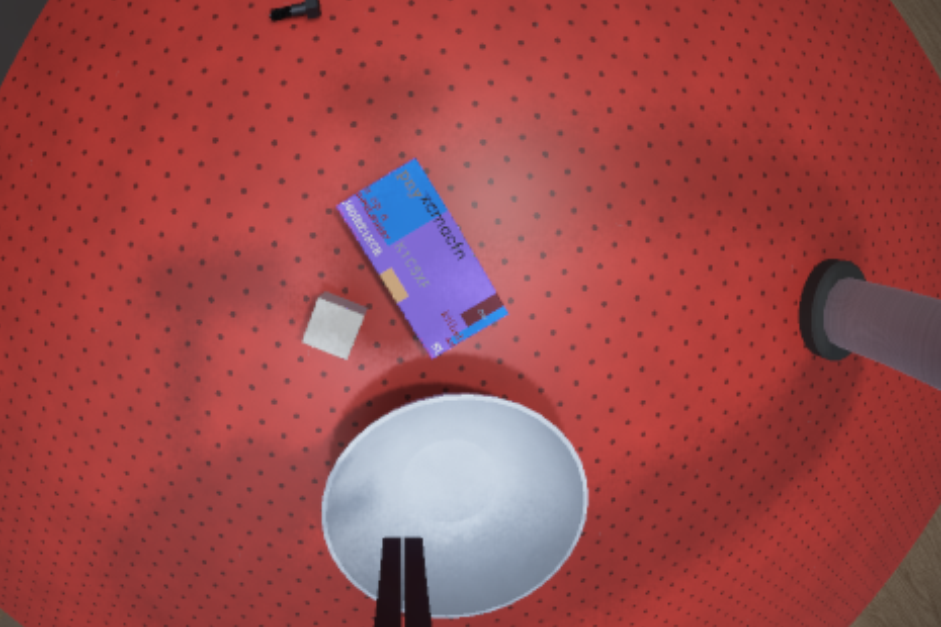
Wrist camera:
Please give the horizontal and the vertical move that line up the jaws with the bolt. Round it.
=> 7 cm left; 27 cm up
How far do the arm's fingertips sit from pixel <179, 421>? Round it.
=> ~25 cm
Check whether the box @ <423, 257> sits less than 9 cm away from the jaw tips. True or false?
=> false
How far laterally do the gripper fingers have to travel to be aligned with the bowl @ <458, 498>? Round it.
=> 4 cm right
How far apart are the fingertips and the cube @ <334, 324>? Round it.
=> ~16 cm
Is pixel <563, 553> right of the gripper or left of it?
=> right
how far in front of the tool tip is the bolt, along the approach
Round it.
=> ~16 cm
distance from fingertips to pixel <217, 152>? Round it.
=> ~28 cm
